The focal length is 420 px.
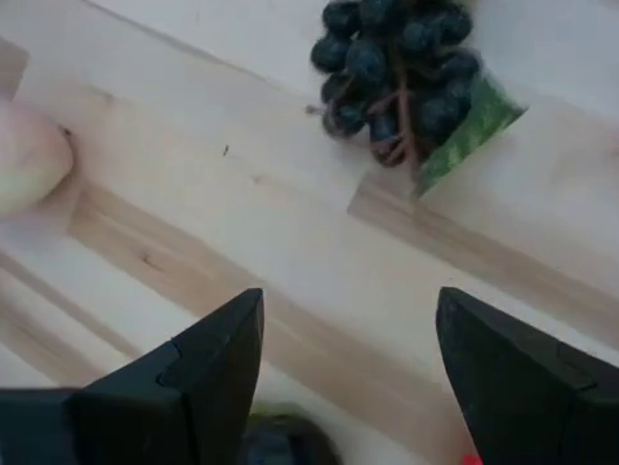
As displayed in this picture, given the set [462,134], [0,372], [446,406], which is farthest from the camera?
[0,372]

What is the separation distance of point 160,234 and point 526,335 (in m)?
0.21

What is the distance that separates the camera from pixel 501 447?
7.5 centimetres

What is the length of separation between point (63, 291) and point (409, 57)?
0.787ft

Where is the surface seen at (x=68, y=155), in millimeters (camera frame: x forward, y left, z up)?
(246, 141, 45)

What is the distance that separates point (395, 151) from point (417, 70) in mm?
34

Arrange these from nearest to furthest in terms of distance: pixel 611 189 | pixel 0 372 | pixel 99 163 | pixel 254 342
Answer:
pixel 254 342 → pixel 611 189 → pixel 99 163 → pixel 0 372

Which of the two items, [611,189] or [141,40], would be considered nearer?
[611,189]

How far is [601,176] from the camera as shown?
182mm

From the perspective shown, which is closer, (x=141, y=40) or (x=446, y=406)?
(x=446, y=406)

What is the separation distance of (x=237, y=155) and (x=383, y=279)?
0.10 meters

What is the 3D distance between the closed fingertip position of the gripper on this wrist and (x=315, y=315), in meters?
0.11

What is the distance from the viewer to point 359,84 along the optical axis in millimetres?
176

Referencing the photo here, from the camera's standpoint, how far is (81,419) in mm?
39

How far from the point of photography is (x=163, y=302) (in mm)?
243

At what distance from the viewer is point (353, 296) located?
213 millimetres

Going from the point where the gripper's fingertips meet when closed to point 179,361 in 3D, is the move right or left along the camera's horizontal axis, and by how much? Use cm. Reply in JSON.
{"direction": "left", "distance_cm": 3.3}

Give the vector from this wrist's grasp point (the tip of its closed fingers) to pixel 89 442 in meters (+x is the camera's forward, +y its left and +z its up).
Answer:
(-0.069, 0.033, -0.001)

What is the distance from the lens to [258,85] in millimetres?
224

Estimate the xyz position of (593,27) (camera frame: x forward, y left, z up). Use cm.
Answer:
(18.1, -12.5, 9.0)

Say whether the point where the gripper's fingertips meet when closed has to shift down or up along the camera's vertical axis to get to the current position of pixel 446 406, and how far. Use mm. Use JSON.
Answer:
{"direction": "down", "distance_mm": 66}

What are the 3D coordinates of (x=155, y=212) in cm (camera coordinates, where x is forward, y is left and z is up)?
(24.3, 8.9, 1.2)

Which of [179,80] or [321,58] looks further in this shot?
[179,80]

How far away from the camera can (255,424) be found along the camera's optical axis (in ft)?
0.65

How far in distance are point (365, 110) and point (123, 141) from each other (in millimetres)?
150

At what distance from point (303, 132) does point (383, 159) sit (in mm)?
54

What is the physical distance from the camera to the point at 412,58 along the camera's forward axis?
168mm
